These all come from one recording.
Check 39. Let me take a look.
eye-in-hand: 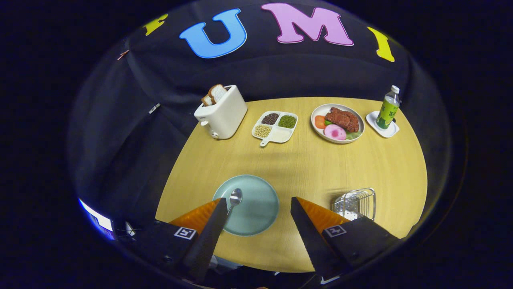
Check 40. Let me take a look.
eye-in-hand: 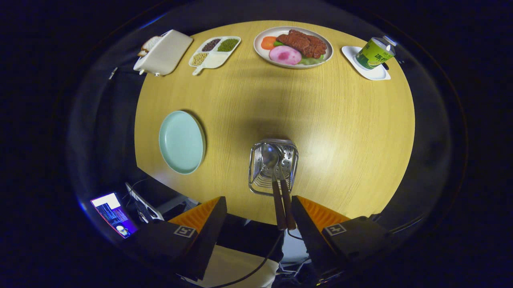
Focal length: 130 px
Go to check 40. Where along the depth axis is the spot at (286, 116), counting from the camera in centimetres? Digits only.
27.4

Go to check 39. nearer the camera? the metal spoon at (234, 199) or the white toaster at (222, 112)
metal spoon

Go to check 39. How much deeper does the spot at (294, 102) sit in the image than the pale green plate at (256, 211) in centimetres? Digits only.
27.1

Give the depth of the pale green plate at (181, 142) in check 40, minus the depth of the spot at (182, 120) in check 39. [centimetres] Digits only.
-53.6

